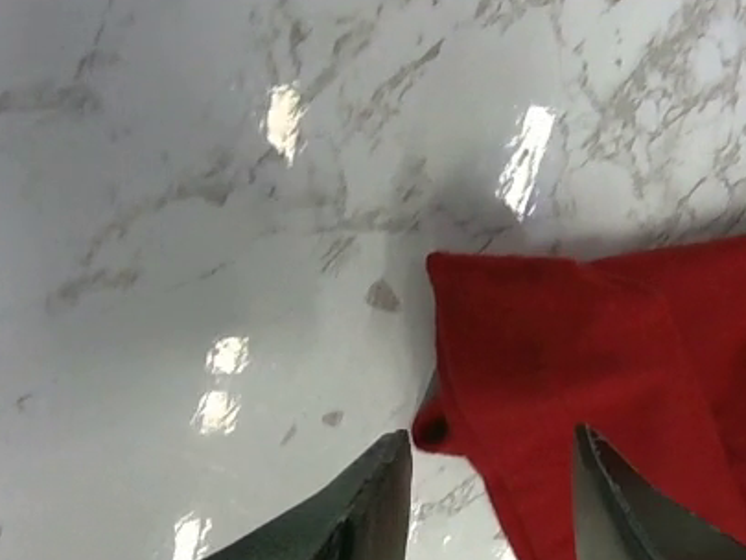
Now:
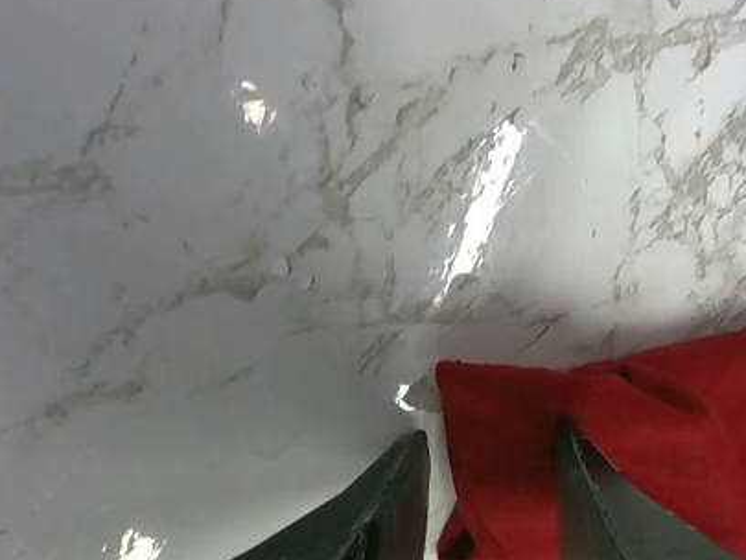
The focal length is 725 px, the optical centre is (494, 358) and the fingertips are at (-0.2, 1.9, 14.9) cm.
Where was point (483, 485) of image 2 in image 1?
[463, 376]
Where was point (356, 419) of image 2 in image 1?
[323, 314]
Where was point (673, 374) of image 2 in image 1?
[631, 287]
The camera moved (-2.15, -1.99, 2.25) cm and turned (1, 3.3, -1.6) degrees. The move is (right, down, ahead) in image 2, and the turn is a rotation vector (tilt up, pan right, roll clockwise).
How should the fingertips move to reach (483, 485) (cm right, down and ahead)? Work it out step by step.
Match in image 1: (463, 376)
Lens distortion: small
Corrected for the turn = (463, 376) rotated by (-1, -3.3, 1.6) degrees = (420, 387)
Parallax in y = 387 - 485 = -98 px
Pixels from centre = 387 - 358 = 29 px
Depth = (focal length × move down - pixels from centre × move ahead) / parallax = (725 × (-1.99) - 29 × 2.25) / (-98) = (-1442.75 - 65.25) / (-98) = -1508 / (-98) = 15.4 cm
Right of the camera = (x - centre x) × depth / focal length = (483 - 494) × 15.4 / 725 = -0.2 cm
Down from the camera = (y - centre y) × depth / focal length = (485 - 358) × 15.4 / 725 = 2.7 cm
From the fingertips = (right, down, depth) - fingertips = (-0.2, 2.7, 15.4) - (-0.2, 1.9, 14.9) = (0.0, 0.8, 0.5) cm
Is that point where the fingertips would close? yes
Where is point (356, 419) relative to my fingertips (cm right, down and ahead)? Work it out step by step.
Match in image 1: (323, 314)
Lens distortion: small
Corrected for the turn = (323, 314) rotated by (-1, -3.3, 1.6) degrees = (280, 321)
Parallax in y = 321 - 419 = -98 px
Pixels from centre = 321 - 358 = -37 px
Depth = (focal length × move down - pixels from centre × move ahead) / parallax = (725 × (-1.99) - (-37) × 2.25) / (-98) = (-1442.75 - (-83.25)) / (-98) = -1359.5 / (-98) = 13.9 cm
Right of the camera = (x - centre x) × depth / focal length = (356 - 494) × 13.9 / 725 = -2.6 cm
Down from the camera = (y - centre y) × depth / focal length = (419 - 358) × 13.9 / 725 = 1.2 cm
From the fingertips = (right, down, depth) - fingertips = (-2.6, 1.2, 13.9) - (-0.2, 1.9, 14.9) = (-2.4, -0.7, -1.0) cm
Is that point where the fingertips would close? maybe
